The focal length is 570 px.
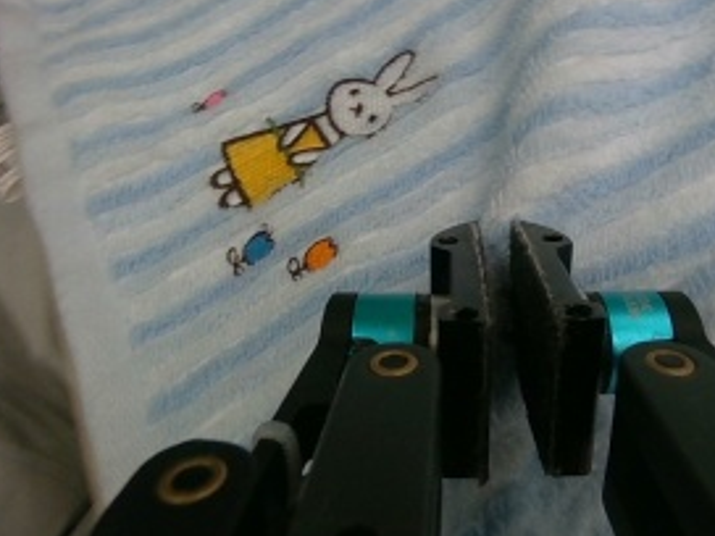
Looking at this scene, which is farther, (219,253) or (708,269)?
(219,253)

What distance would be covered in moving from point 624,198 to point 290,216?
0.088 meters

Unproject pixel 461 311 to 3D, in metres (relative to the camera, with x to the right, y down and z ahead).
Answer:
(0.014, 0.006, 0.078)

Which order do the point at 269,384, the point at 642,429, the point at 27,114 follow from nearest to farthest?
the point at 642,429, the point at 269,384, the point at 27,114

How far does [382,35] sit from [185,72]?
2.44 inches

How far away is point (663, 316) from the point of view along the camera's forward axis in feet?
0.243

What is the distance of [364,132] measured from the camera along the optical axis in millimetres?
158

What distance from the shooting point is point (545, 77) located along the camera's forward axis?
12.2cm

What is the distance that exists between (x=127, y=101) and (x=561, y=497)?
166 mm

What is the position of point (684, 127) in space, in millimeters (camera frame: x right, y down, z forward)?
(70, -30, 113)

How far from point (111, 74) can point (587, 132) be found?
5.93 inches

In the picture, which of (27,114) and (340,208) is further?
(27,114)

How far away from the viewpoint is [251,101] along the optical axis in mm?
170

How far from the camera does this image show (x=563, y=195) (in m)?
0.110

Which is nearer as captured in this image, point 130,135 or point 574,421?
point 574,421

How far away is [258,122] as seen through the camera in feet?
0.552

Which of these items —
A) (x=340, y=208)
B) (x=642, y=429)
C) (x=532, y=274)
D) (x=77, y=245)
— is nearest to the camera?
(x=642, y=429)

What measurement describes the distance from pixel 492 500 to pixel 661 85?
0.097 meters

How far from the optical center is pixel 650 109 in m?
0.118

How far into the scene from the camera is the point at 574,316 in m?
0.072

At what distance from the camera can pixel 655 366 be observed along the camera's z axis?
64 mm

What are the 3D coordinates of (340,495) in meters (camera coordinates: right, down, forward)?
(-0.001, 0.020, 0.051)
